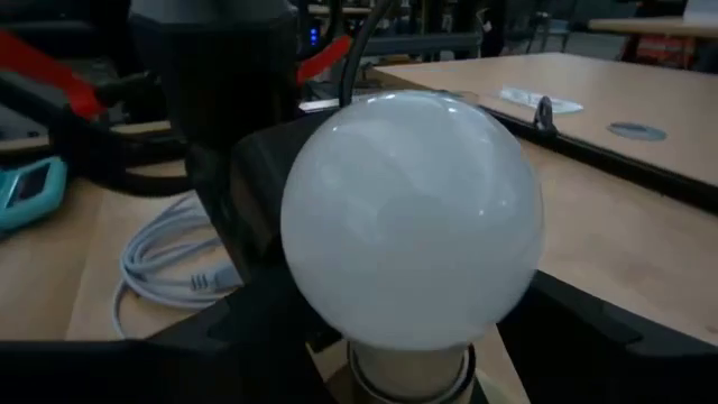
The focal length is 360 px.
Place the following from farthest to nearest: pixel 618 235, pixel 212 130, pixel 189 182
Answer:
pixel 618 235, pixel 189 182, pixel 212 130

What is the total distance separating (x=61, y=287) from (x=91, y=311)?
0.04m

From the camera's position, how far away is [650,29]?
1311 mm

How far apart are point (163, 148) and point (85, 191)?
0.10 m

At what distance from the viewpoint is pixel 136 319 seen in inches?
9.13

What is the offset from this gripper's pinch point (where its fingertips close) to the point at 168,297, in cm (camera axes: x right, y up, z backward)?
(-14.0, -4.5, -13.7)

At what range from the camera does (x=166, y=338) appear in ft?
0.20

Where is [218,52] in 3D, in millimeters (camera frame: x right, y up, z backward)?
(-53, 57, -136)

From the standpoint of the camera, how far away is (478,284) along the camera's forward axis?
0.07m

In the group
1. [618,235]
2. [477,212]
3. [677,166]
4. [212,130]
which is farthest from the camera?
[677,166]

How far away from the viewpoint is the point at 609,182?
395mm

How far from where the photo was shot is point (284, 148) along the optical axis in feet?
0.39

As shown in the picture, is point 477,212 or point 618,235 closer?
point 477,212

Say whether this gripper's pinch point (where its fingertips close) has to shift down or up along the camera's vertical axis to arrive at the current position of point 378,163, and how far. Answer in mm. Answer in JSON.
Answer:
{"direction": "up", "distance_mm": 26}

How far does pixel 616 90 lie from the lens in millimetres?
774

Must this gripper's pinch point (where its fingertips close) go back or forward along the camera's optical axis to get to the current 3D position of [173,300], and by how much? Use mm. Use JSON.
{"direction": "forward", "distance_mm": 134}

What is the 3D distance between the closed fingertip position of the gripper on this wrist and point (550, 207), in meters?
0.30

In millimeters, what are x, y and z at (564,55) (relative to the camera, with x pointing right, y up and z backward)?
(691, 503, -1227)

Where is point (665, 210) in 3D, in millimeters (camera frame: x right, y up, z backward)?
(291, -6, -345)

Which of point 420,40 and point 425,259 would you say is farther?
point 420,40

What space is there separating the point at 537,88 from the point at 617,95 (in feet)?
0.49

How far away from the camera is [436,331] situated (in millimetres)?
70

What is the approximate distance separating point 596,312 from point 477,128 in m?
0.04

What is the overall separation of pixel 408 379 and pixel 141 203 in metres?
0.35

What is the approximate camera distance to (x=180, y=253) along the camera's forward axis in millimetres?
284

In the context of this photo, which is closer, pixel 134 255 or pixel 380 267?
pixel 380 267

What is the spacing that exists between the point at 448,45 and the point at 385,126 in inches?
96.11
